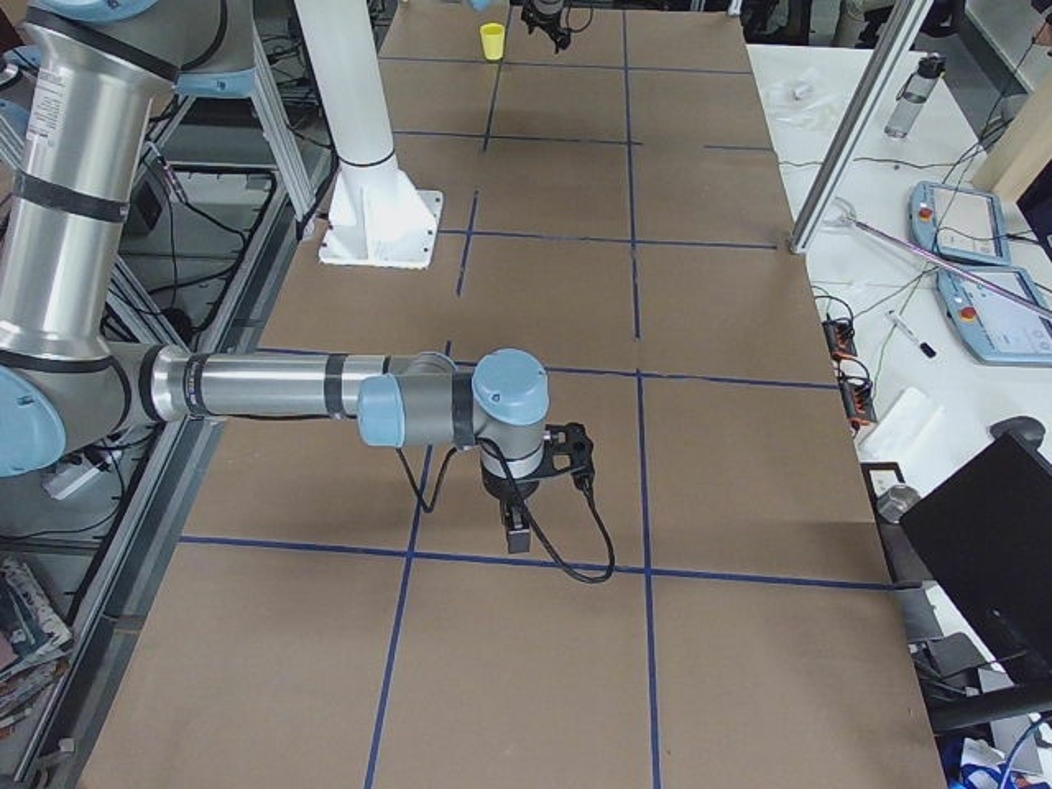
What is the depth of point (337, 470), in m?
1.11
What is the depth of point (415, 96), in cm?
183.3
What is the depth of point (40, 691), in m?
1.53
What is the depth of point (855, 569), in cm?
100.7
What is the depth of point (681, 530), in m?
1.05
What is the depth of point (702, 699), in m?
0.90
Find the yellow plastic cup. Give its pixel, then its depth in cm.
(493, 33), 192.4 cm
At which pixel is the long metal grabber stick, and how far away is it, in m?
(844, 212), 1.689 m
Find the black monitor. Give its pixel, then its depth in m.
(983, 531), 0.826 m
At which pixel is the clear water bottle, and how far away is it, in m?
(918, 86), 1.808 m
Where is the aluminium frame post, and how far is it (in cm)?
(895, 53), 104.6 cm
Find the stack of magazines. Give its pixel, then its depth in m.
(36, 640), 1.526 m
